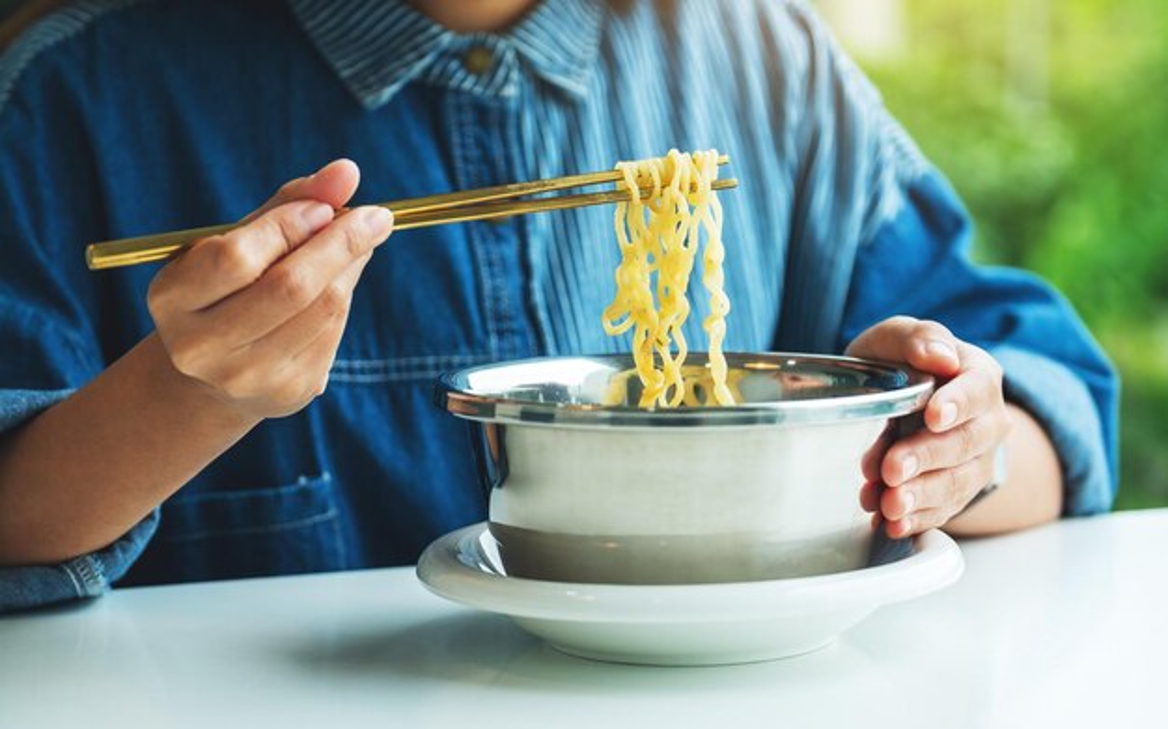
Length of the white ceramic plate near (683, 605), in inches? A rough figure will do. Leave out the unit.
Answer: 7
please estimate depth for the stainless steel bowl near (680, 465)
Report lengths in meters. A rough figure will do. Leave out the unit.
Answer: 0.77
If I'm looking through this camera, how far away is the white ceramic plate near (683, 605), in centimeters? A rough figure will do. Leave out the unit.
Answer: 76
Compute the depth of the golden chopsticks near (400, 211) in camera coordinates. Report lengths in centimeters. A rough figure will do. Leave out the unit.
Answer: 84
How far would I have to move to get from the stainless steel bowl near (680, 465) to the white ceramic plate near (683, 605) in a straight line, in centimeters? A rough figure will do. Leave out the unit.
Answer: 5
